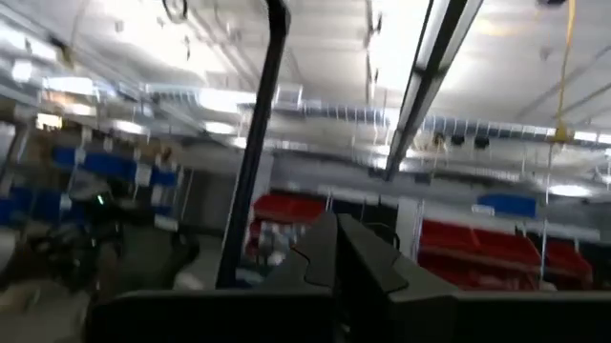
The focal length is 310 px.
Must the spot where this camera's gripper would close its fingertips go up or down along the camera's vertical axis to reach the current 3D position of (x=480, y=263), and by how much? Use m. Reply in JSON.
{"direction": "down", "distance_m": 0.819}

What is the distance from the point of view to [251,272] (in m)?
2.64

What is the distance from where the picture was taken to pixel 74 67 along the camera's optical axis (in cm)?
336.0

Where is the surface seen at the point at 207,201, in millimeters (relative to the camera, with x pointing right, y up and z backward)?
(-1340, -381, -4235)

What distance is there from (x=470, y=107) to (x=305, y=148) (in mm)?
2179

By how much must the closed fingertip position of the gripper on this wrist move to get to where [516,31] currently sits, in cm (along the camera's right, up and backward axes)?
(157.7, 108.6, -219.2)

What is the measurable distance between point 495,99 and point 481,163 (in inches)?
50.41

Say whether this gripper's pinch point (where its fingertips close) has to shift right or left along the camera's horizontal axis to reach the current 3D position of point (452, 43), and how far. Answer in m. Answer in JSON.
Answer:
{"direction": "right", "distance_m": 0.707}

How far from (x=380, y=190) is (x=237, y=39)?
2.67 m

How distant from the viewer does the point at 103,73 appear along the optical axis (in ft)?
11.51

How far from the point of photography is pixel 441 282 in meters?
0.06

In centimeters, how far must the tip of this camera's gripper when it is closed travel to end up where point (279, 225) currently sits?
320.1

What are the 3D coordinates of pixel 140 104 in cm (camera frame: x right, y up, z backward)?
(-209.2, 88.3, -390.7)

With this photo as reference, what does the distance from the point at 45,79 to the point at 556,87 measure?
5.23 m

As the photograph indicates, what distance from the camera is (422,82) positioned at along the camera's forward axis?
6.432 feet

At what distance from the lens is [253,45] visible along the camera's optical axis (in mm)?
2787

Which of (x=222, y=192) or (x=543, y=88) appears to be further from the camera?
(x=222, y=192)

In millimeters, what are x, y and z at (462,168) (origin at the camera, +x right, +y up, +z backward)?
(2126, 76, -4176)

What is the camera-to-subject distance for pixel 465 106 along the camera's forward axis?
334.2 centimetres

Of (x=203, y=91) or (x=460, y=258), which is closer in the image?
(x=460, y=258)

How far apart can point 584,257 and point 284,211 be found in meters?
3.27

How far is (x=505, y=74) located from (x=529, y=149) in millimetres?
1489

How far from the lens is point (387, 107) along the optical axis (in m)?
3.55

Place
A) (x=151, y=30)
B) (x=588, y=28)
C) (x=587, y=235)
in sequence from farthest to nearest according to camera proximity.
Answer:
1. (x=587, y=235)
2. (x=151, y=30)
3. (x=588, y=28)

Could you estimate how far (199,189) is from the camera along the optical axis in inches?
168.02

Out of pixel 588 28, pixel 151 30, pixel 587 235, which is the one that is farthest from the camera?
pixel 587 235

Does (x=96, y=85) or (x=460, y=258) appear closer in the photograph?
(x=460, y=258)
